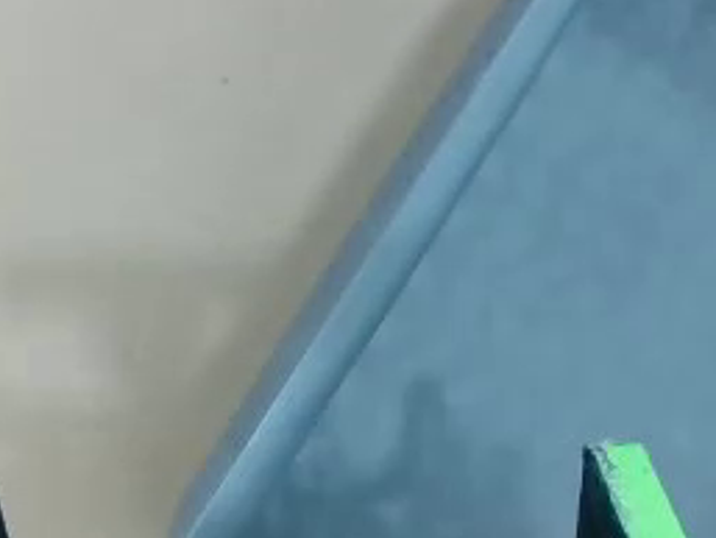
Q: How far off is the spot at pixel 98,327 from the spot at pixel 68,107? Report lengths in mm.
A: 56 mm
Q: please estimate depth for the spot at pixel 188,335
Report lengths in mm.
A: 249 mm
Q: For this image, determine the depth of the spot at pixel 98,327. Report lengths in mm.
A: 244 mm
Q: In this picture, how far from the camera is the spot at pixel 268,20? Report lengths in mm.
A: 259 mm
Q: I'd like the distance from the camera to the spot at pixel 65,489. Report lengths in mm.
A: 240 mm
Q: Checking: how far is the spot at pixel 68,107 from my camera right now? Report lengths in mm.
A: 247 mm
